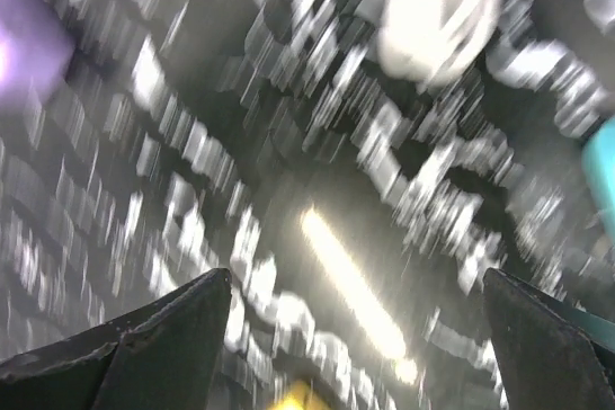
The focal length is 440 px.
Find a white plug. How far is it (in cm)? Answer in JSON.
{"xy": [439, 20], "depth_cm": 21.3}
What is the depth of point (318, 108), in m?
0.27
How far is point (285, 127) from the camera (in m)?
0.28
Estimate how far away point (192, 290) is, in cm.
12.3
